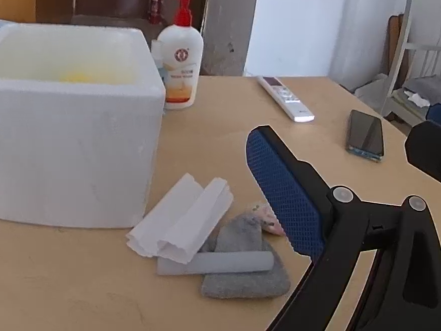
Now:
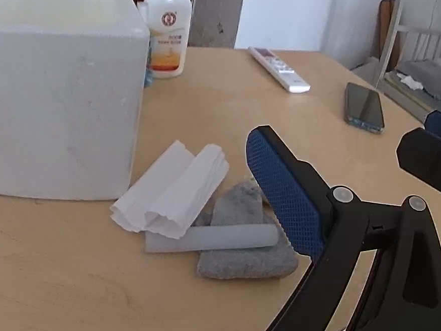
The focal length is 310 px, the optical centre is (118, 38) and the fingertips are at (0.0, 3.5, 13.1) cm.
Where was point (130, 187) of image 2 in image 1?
[145, 217]
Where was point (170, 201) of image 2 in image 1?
[180, 231]
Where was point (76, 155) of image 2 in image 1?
[96, 192]
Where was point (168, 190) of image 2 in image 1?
[178, 221]
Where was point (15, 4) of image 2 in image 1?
[39, 53]
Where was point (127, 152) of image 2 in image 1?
[143, 190]
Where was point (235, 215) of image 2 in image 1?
[236, 242]
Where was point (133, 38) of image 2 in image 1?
[151, 97]
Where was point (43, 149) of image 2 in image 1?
[67, 186]
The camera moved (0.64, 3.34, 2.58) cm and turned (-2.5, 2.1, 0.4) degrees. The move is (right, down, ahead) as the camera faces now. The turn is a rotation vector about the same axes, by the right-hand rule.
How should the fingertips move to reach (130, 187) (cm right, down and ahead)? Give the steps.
In image 1: (145, 217)
Lens distortion: too large to triangulate
Depth by eye ~ 25.7 cm
Right of the camera ~ 1.2 cm
Down from the camera ~ 13.5 cm
From the fingertips = (right, down, depth) - fingertips = (1.2, 13.5, 25.7) - (0.0, 3.5, 13.1) = (1.2, 10.0, 12.6) cm
Is that point where the fingertips would close? no
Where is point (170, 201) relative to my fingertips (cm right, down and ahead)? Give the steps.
In image 1: (180, 231)
Lens distortion: too large to triangulate
Depth by eye ~ 21.8 cm
Right of the camera ~ 4.1 cm
Down from the camera ~ 12.8 cm
From the fingertips = (right, down, depth) - fingertips = (4.1, 12.8, 21.8) - (0.0, 3.5, 13.1) = (4.1, 9.3, 8.7) cm
Is that point where the fingertips would close? no
